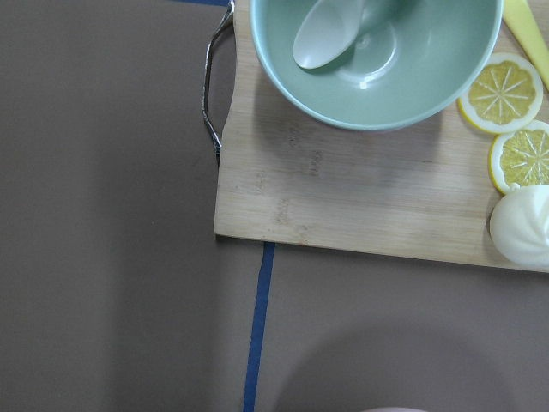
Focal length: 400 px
Which one is more distant from the lens: point (x=215, y=149) or point (x=416, y=93)?
Options: point (x=215, y=149) | point (x=416, y=93)
-> point (x=215, y=149)
